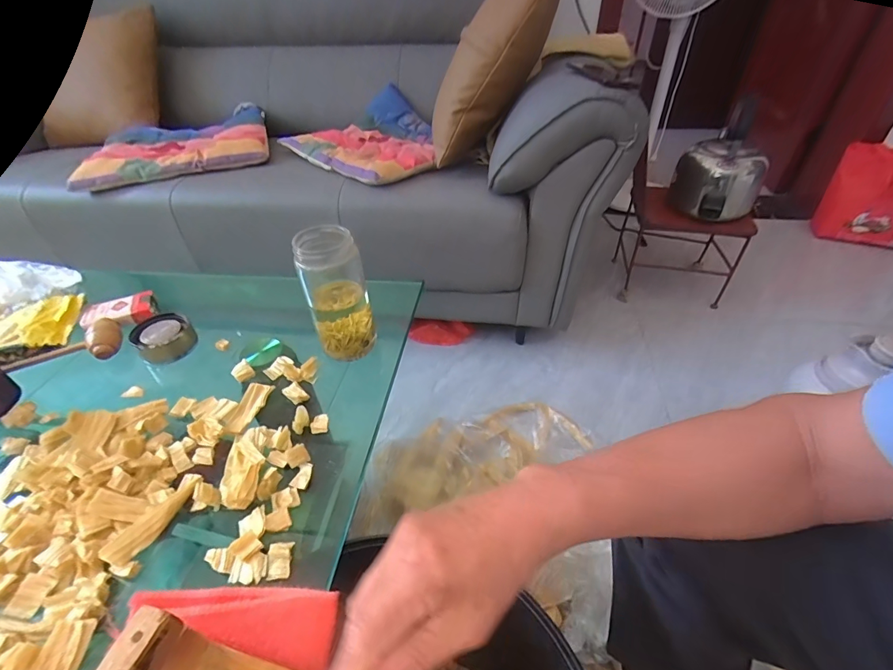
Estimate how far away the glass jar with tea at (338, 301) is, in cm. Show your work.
Endpoints: (316, 226), (359, 358)
True span ≈ 16.4 cm
Span in the image = √((359 - 316)² + (358 - 226)²) = 139 px
Focal length ≈ 410 px
Distance = focal length × true span / span in the image = 410 × 16.4 / 139 = 48.4 cm
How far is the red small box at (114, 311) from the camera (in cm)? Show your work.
Endpoints: (79, 323), (156, 303)
True span ≈ 11.5 cm
Span in the image = √((156 - 79)² + (323 - 303)²) = 80 px
Distance = focal length × true span / span in the image = 410 × 11.5 / 80 = 58.9 cm
